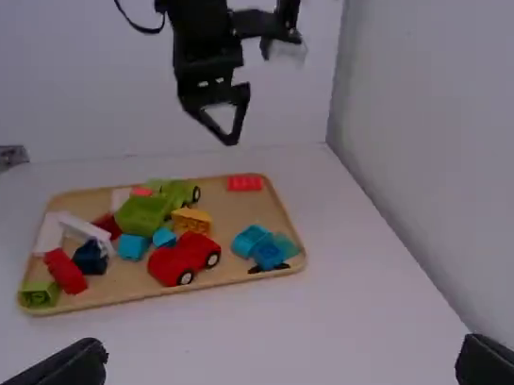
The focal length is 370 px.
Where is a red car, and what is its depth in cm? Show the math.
Location: (174, 266)
Edges: (155, 278), (211, 240)
Apparent span = √((211 − 155)² + (278 − 240)²) = 68 px
Physical span ≈ 9.2 cm
Distance = focal length × physical span / apparent span = 370 × 9.2 / 68 = 50.1 cm
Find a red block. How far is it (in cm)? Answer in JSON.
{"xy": [63, 269], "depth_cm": 45.8}
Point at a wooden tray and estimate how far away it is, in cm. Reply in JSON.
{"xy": [125, 282], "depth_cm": 48.9}
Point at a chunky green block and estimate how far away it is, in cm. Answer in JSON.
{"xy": [38, 294], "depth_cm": 43.7}
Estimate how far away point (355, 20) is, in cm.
71.7
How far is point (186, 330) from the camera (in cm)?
44.1
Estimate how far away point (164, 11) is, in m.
0.333
